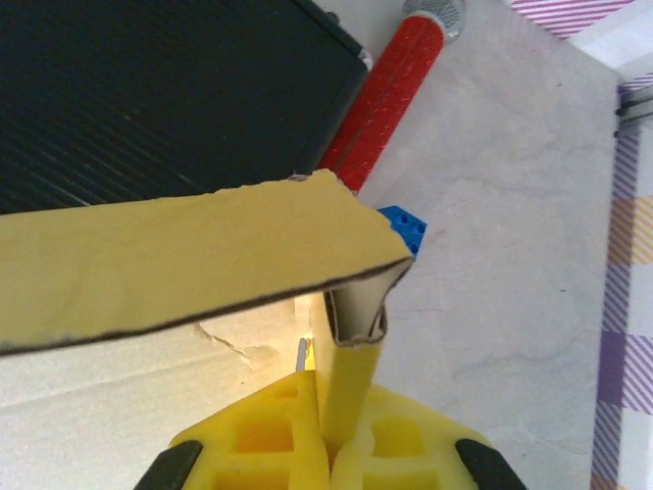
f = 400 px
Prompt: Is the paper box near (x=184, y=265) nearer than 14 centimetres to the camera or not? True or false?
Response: True.

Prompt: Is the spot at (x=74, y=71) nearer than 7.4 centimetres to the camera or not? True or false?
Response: False.

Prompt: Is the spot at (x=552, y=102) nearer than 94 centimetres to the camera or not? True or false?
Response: True.

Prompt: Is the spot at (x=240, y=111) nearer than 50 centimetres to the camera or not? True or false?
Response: True.

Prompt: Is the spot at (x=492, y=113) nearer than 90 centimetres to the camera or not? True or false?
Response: True.

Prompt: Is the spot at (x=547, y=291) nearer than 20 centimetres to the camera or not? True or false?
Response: False.

